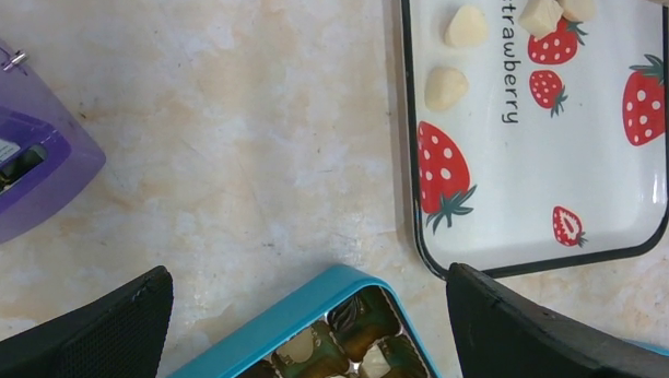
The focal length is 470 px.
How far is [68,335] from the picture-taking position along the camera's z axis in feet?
0.279

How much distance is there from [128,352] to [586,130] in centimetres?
43.2

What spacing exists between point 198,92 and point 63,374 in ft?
0.866

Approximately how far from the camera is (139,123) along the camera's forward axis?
0.307m

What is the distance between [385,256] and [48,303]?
23.8cm

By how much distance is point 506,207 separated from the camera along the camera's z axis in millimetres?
404

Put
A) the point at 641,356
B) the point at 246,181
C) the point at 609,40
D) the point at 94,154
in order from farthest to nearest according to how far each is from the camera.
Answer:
the point at 609,40 → the point at 246,181 → the point at 94,154 → the point at 641,356

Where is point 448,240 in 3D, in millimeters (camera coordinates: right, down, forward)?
(91, 42, 384)

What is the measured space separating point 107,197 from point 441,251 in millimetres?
251

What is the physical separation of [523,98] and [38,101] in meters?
0.356

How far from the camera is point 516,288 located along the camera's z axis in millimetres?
412

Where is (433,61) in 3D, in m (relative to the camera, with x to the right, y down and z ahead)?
(0.076, -0.098, 0.377)

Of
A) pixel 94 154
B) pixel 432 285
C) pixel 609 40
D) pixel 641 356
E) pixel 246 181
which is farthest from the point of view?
pixel 609 40

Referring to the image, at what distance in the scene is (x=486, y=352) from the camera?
11.6 cm

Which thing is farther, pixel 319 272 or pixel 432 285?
pixel 432 285

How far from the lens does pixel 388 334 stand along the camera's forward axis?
32.6 cm

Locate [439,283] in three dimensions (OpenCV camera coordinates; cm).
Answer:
(8.5, 7.7, 38.6)

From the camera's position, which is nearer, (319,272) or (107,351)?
(107,351)

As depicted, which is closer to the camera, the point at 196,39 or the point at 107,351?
the point at 107,351

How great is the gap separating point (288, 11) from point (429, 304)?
9.81 inches

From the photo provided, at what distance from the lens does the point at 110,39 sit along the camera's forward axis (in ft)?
0.988

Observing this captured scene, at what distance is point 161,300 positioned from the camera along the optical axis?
0.132 metres

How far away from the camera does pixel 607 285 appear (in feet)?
1.466
